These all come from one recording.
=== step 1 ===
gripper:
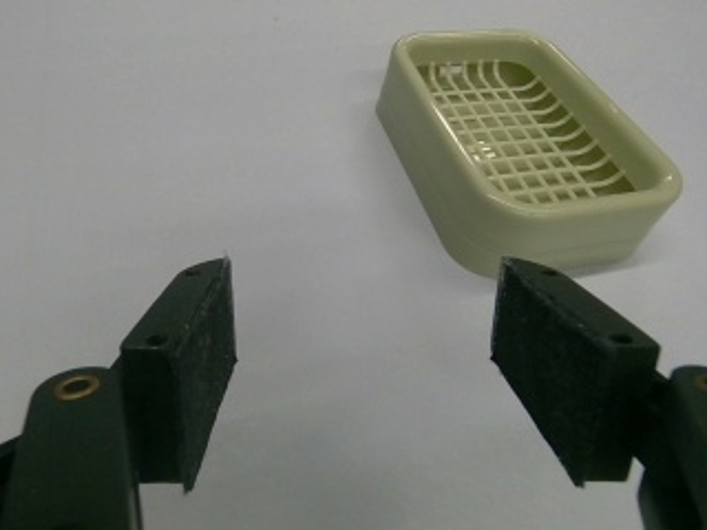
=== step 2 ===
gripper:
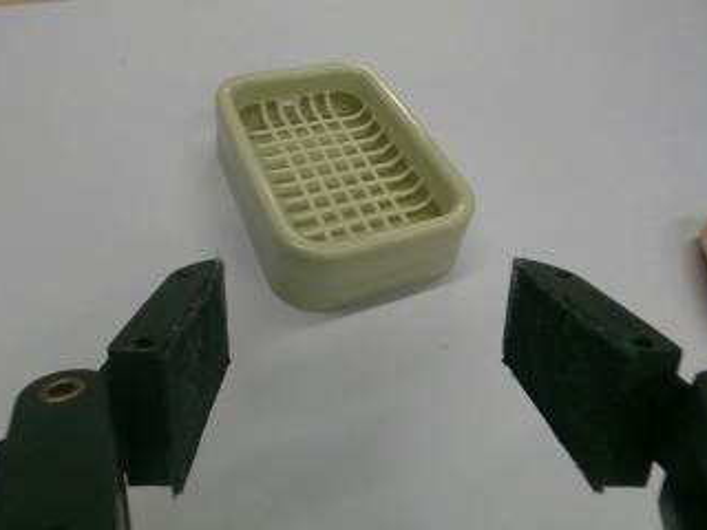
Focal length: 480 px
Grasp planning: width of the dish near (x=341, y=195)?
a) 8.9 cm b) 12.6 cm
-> a
